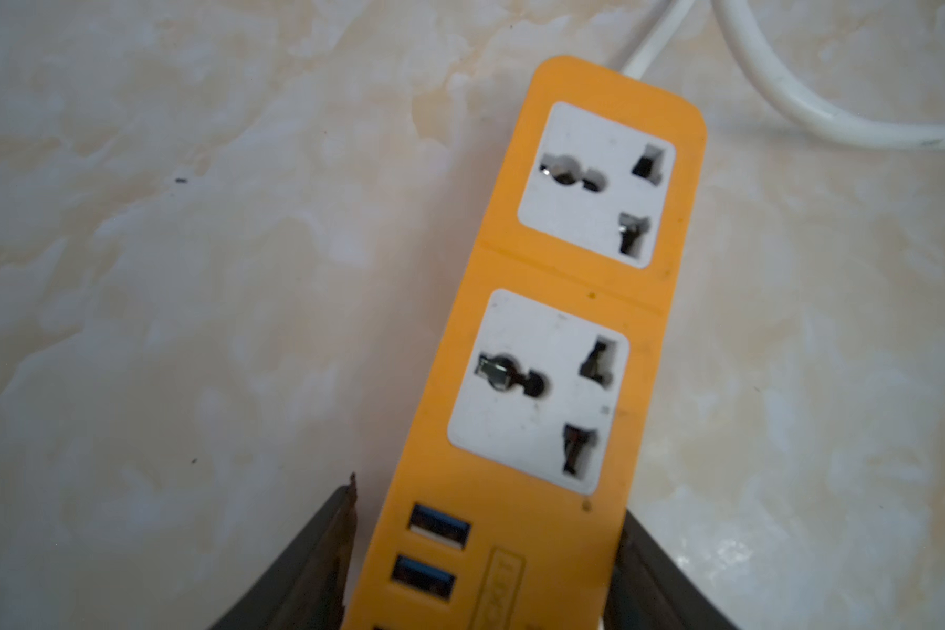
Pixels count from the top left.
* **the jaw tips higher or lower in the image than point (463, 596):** higher
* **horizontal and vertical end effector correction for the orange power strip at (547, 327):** right: 16 millimeters, then up: 50 millimeters
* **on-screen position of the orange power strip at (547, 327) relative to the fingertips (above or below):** above
